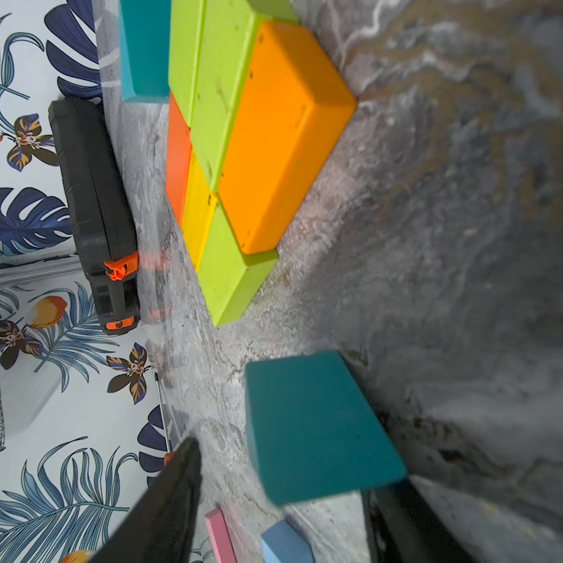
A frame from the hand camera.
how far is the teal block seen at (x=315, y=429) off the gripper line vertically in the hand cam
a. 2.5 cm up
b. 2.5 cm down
a. 2.5 cm up
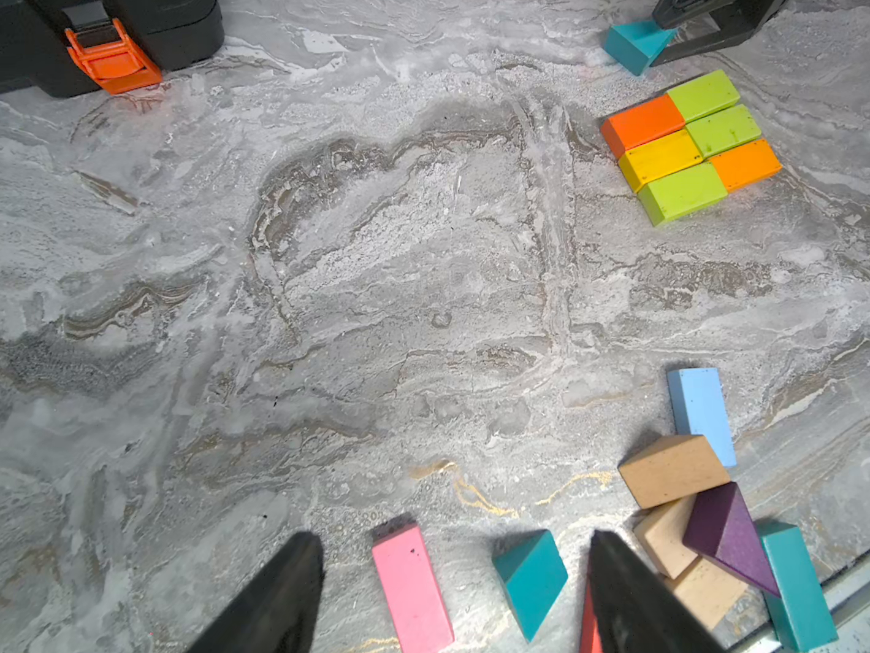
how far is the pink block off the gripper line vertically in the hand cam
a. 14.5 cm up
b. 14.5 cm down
b. 14.5 cm down
